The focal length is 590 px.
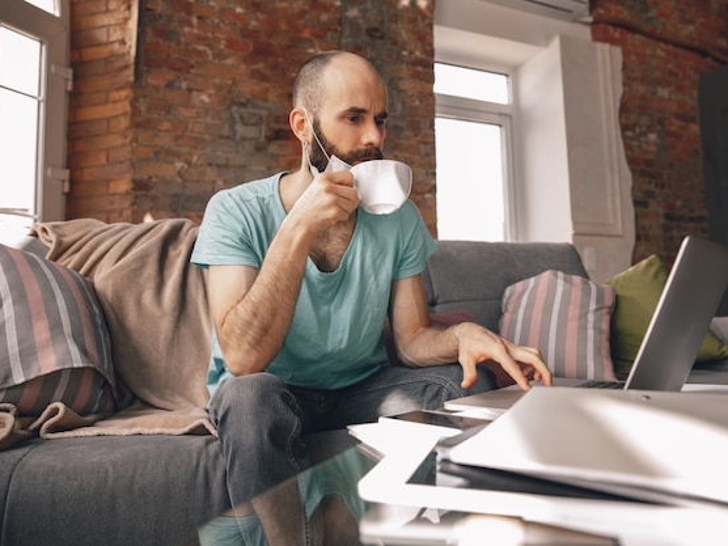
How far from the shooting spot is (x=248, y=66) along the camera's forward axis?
3.16m

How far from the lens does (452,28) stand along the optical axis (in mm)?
3681

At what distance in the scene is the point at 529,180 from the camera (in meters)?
4.12

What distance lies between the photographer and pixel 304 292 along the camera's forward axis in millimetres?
1249

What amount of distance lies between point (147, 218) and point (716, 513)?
9.53 feet

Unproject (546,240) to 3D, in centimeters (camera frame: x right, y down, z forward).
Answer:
(122, -22, 392)

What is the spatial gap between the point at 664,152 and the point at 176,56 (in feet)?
11.0

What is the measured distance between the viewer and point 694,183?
4.30 metres

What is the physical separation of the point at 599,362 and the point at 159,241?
4.47ft

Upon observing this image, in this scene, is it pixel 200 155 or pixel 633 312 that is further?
pixel 200 155

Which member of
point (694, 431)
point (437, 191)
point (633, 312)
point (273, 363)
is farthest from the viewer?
point (437, 191)

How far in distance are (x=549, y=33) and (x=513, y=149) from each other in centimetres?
79

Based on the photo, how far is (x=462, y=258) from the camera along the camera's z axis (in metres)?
2.12

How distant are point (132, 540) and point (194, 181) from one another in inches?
91.1

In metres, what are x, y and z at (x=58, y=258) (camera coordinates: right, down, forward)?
(-0.78, -0.04, 1.51)

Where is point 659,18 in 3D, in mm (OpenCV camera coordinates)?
(2112, -1817, 4212)

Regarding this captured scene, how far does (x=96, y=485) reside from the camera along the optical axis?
0.95m

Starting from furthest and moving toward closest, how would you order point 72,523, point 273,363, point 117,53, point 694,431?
point 117,53
point 273,363
point 72,523
point 694,431

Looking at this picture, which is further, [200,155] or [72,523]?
[200,155]

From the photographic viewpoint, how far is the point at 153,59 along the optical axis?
2982 millimetres

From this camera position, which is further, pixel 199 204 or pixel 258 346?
pixel 199 204

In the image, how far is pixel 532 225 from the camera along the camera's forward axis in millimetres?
4091

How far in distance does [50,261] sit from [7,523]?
636 millimetres
